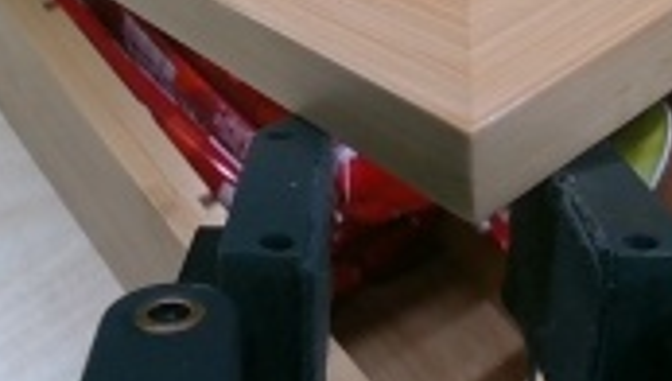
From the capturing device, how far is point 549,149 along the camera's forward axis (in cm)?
8.5

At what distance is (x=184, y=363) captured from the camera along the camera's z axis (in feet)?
0.214

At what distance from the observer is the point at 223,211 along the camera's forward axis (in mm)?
174

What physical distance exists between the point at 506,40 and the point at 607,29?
11mm

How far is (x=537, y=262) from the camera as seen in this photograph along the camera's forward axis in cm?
9.2

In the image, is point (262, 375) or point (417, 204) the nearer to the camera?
point (262, 375)

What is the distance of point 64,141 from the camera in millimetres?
219

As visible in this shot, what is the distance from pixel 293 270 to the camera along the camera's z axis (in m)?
0.075

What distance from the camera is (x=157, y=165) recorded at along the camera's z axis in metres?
0.179

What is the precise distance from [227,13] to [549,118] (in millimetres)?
41

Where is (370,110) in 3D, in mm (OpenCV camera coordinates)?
(4, -8, 87)

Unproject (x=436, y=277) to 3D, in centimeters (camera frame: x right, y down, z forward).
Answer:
(3.0, 2.5, 25.0)

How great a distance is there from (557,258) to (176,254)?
106 millimetres

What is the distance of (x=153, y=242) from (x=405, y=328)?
0.083m

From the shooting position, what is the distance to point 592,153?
90 millimetres

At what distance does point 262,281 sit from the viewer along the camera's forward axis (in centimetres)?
7.5

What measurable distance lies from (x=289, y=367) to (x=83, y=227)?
0.187 meters

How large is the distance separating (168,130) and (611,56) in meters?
0.130

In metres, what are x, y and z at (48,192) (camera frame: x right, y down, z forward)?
(-0.089, 0.000, 0.262)
